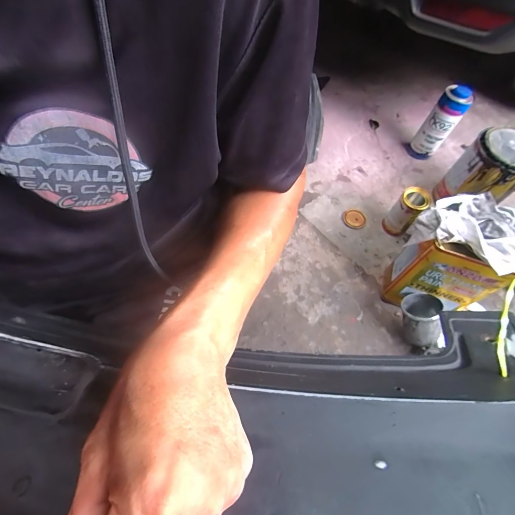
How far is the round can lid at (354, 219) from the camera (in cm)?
86.2
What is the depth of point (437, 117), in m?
0.871
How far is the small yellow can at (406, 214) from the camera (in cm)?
79.1
